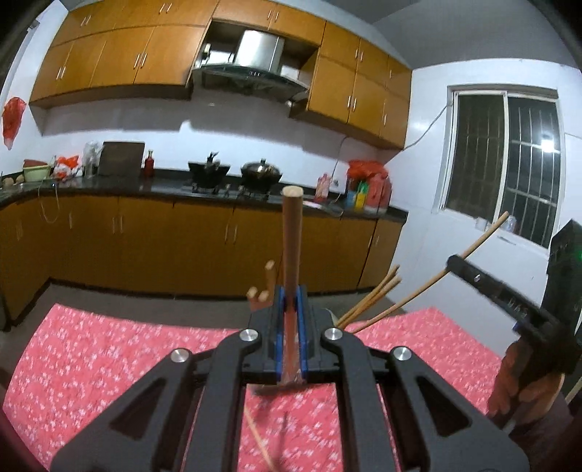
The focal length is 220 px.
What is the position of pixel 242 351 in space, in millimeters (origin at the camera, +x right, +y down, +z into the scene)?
(-17, 41, 71)

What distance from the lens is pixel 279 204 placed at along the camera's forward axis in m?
1.45

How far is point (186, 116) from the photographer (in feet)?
4.95

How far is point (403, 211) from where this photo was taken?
6.421 ft

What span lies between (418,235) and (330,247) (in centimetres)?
86.2

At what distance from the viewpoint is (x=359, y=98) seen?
5.236ft

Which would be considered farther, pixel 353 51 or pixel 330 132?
pixel 330 132

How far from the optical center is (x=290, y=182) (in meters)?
2.02

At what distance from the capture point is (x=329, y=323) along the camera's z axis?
0.09 metres

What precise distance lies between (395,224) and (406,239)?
0.20 meters

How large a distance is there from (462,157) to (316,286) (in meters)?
1.76

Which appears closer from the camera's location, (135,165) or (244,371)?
(244,371)

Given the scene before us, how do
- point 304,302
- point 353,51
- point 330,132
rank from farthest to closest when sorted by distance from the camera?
1. point 330,132
2. point 353,51
3. point 304,302

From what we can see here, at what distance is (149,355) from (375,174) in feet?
7.03

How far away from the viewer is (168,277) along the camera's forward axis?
1.33 meters

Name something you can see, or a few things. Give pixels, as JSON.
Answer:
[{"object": "wooden chopstick", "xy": [291, 240]}]

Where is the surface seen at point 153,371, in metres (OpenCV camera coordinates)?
(-0.046, 0.045, 0.054)

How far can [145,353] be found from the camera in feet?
1.03
